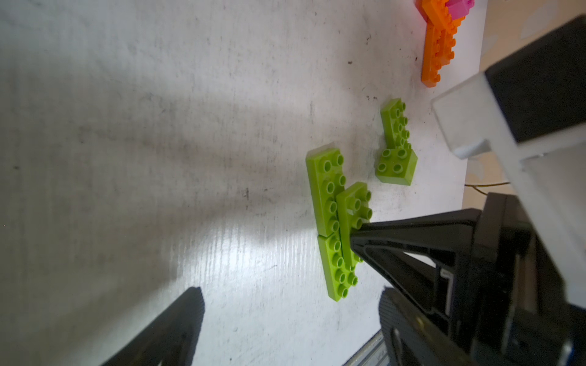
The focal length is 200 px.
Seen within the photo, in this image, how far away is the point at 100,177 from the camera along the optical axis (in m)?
0.083

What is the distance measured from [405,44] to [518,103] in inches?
8.57

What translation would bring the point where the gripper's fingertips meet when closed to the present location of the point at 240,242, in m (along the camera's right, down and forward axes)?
(-0.032, -0.016, 0.032)

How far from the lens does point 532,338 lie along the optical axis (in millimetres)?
79

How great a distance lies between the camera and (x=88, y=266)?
0.275 feet

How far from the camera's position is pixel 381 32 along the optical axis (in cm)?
20.6

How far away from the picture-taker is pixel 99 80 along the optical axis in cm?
8.0

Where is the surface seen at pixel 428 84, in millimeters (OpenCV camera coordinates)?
(193, -130, 288)

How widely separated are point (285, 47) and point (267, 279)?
0.148 meters

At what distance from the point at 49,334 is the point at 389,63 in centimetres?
30.4

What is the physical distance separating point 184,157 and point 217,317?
9.1 cm

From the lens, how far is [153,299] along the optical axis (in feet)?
0.327

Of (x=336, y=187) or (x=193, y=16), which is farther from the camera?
(x=336, y=187)

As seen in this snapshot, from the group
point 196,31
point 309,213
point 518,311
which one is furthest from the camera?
point 309,213

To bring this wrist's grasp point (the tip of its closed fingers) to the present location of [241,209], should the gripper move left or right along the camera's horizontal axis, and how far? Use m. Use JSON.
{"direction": "left", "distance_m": 0.031}

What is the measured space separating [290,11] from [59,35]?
117mm

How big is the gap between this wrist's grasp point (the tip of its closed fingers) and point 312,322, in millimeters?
110

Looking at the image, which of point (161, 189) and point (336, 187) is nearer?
point (161, 189)

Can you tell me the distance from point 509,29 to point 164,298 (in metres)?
0.862

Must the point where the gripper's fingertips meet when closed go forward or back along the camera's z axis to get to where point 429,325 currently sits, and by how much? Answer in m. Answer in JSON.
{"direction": "back", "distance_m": 0.026}

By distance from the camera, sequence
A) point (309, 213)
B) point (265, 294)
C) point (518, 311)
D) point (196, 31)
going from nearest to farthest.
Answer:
point (518, 311)
point (196, 31)
point (265, 294)
point (309, 213)

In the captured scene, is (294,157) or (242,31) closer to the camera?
(242,31)

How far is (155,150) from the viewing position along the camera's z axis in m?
0.094

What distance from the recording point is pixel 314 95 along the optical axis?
15.5 centimetres

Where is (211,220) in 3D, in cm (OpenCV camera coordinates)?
(-4.5, 2.0, 11.4)

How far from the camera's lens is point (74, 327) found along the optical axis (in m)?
0.083

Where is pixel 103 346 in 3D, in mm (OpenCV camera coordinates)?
(-82, 67, 89)
